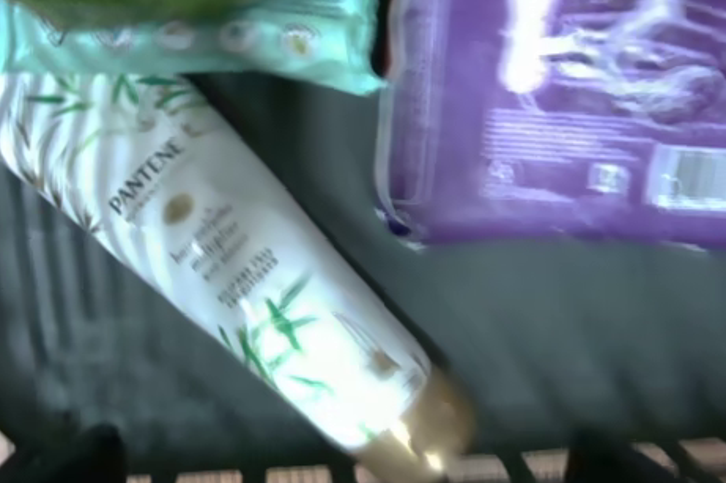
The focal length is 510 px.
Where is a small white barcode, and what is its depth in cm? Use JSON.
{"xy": [703, 178], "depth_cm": 15.5}
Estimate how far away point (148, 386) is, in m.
0.209
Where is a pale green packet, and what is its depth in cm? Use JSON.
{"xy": [300, 36], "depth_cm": 16.1}
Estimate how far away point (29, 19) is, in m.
0.160
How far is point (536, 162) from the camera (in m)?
0.160
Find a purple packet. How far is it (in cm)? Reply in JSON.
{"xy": [591, 118], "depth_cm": 15.5}
